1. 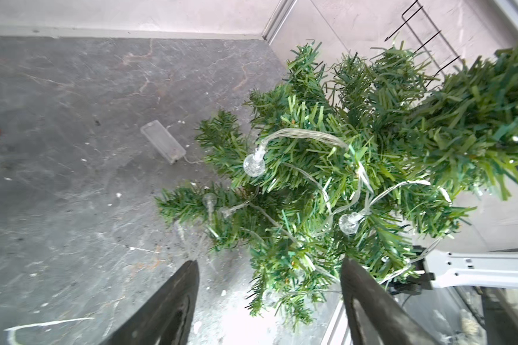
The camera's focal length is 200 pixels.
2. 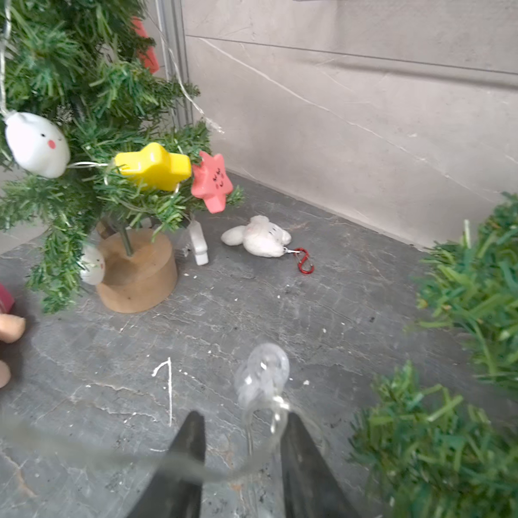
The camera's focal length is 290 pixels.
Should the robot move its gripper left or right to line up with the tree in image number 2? left
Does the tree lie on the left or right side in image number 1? right
